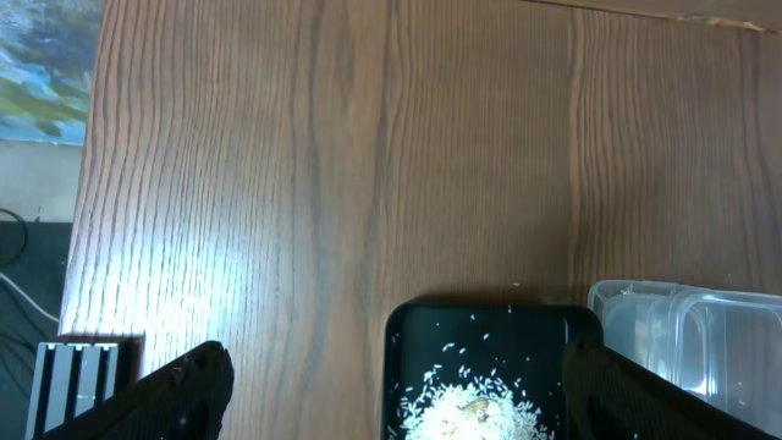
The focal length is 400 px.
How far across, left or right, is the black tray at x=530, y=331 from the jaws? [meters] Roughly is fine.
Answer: Right by 0.13 meters.
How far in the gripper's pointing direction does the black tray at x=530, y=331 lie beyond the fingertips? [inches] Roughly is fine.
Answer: 9 inches.
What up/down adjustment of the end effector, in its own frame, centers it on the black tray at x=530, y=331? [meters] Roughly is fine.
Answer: Down by 0.18 meters.
